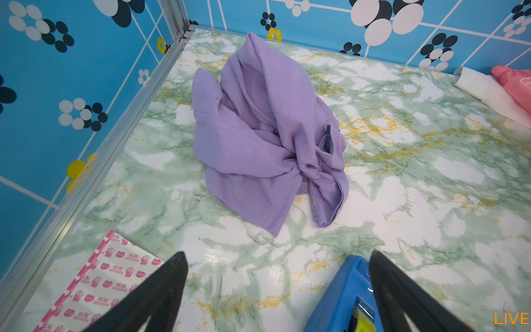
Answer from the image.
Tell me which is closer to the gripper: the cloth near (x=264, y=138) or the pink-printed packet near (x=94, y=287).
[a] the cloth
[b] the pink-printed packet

a

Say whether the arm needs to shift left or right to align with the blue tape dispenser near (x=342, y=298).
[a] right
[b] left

a

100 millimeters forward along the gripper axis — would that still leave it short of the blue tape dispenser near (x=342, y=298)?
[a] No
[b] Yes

a

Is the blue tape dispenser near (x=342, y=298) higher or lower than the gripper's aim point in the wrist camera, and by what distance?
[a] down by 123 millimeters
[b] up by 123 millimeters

a

